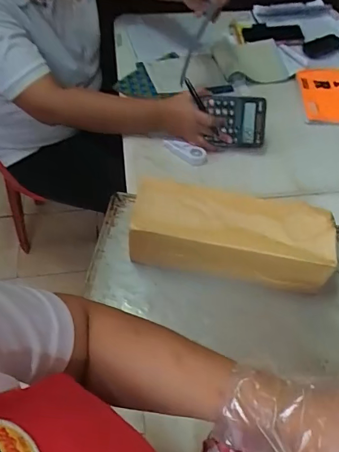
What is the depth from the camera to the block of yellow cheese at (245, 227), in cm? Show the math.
Edge pixels: (131, 218), (337, 254)
Real size parallel to the image plane: about 34.9 cm
Size in the image = sqrt((337 - 131)^2 + (254 - 218)^2) = 209 px
Focal length: about 420 px
Depth = focal length * real size / size in the image = 420 * 34.9 / 209 = 70.1 cm
